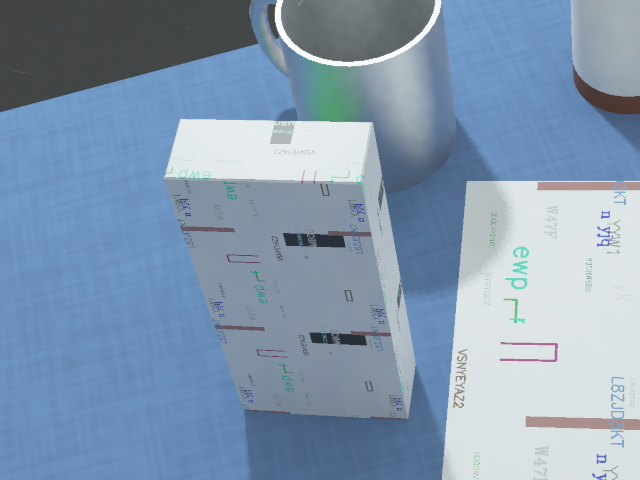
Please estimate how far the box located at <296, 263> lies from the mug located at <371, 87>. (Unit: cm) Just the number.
15.3

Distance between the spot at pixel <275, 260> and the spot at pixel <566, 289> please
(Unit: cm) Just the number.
19.8

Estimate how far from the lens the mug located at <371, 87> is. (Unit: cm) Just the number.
83.1

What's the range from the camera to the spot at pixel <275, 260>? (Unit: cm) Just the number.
71.3

